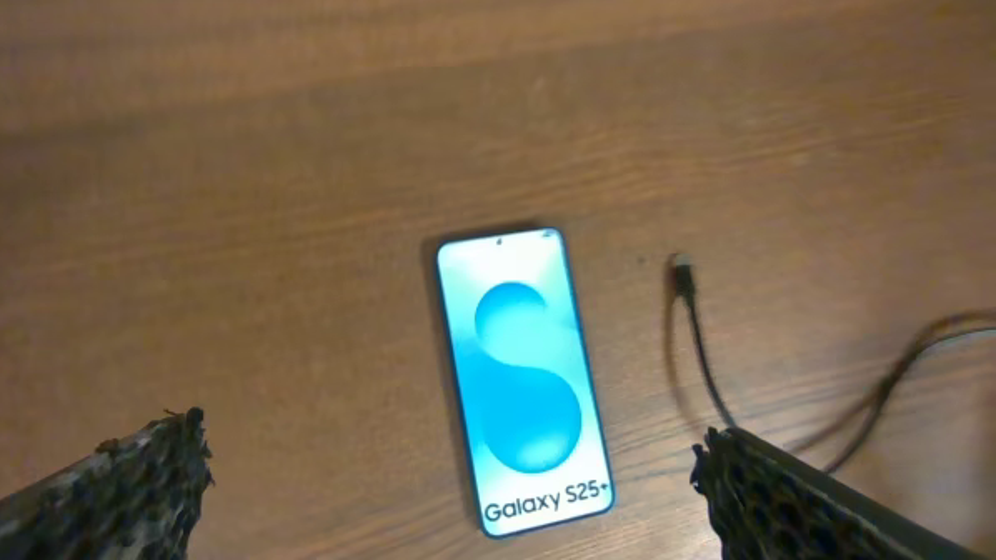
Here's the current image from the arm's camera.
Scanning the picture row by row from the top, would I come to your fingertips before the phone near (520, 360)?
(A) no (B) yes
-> A
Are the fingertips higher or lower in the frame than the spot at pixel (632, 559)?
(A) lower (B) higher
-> B
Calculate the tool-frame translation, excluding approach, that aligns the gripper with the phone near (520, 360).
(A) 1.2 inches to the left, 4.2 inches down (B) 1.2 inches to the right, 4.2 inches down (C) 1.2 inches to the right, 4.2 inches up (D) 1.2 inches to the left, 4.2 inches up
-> B
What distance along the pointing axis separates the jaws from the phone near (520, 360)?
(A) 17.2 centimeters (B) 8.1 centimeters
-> A
